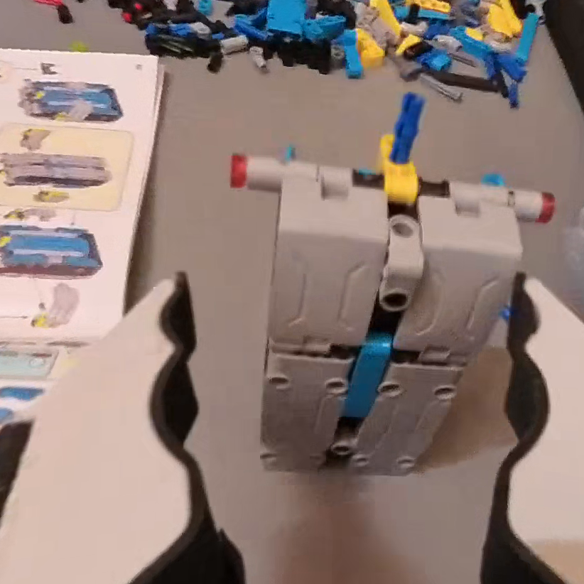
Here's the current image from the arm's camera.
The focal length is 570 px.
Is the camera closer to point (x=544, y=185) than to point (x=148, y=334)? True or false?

False.

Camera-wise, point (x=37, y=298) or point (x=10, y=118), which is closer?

Point (x=37, y=298).

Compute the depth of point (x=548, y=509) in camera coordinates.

Around 69 mm.

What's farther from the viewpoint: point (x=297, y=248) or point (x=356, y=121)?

Point (x=356, y=121).

